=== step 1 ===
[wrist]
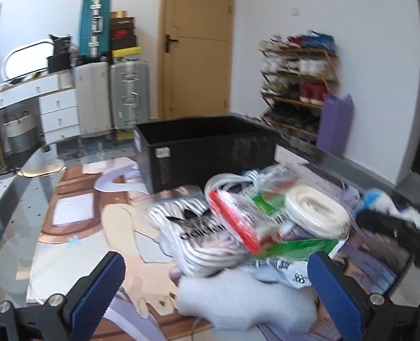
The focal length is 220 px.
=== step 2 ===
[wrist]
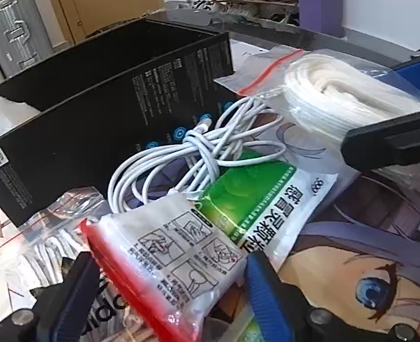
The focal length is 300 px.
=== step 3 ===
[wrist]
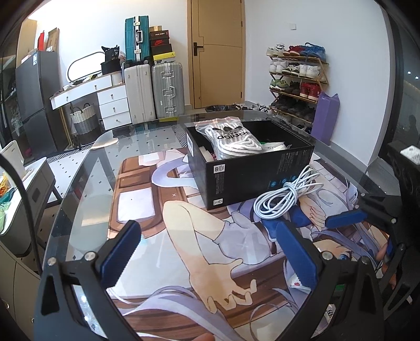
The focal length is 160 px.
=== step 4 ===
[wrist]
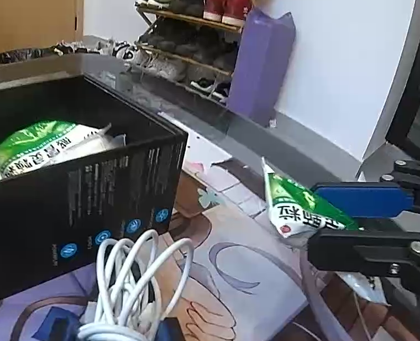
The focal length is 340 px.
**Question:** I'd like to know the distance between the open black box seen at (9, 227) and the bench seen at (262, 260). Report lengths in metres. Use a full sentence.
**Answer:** The Euclidean distance from the open black box seen at (9, 227) to the bench seen at (262, 260) measures 0.165 m.

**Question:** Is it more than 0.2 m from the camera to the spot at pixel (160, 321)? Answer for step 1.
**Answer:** nope

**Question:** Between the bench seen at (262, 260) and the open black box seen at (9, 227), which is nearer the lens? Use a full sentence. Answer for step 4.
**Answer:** Of the open black box seen at (9, 227) and the bench seen at (262, 260), nearest the camera position is the open black box.

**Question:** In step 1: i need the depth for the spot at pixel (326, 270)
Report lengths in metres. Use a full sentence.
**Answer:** The z-distance from the camera to the spot at pixel (326, 270) is 0.084 m.

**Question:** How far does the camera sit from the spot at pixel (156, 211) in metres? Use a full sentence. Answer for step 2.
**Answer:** The spot at pixel (156, 211) appears at a camera distance of 0.122 m.

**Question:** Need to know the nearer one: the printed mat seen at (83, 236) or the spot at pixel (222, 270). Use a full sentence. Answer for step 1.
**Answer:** Out of the printed mat seen at (83, 236) and the spot at pixel (222, 270), closest to the camera is the spot at pixel (222, 270).

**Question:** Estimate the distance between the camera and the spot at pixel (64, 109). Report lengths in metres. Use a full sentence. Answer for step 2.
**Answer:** The distance from the camera to the spot at pixel (64, 109) is 0.145 m.

